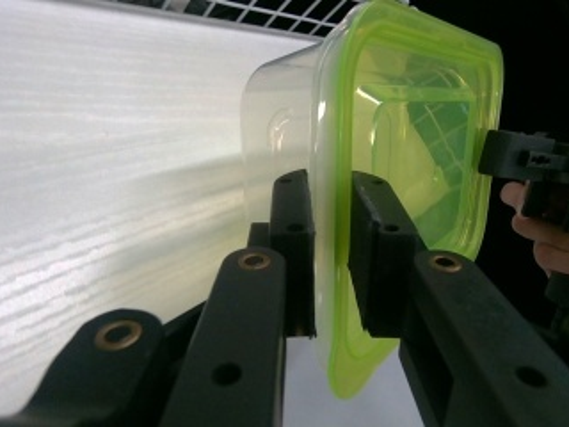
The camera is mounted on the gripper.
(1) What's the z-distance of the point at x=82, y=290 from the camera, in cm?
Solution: 29cm
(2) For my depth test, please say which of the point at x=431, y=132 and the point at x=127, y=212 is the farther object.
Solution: the point at x=127, y=212
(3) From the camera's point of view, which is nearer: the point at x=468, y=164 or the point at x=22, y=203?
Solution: the point at x=468, y=164
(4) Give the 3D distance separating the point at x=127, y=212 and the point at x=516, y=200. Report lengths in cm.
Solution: 31cm
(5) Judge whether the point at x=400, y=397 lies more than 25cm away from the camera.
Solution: yep
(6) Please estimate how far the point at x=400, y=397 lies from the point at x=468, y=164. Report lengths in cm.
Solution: 37cm
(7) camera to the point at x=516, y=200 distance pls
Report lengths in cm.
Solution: 28cm
